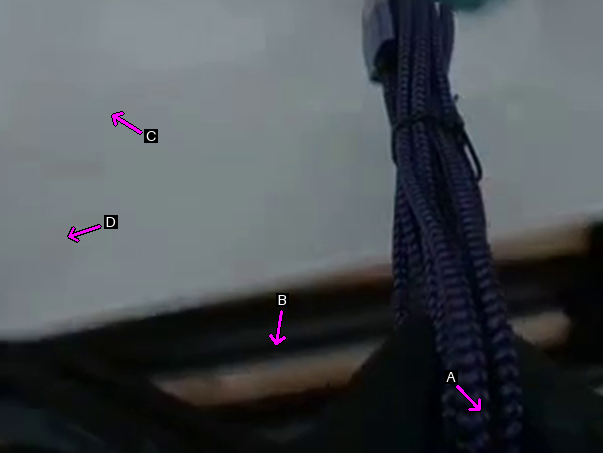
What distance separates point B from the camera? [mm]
261 mm.
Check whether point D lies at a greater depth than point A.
Yep.
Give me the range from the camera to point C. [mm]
221 mm.
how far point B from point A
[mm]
188 mm.
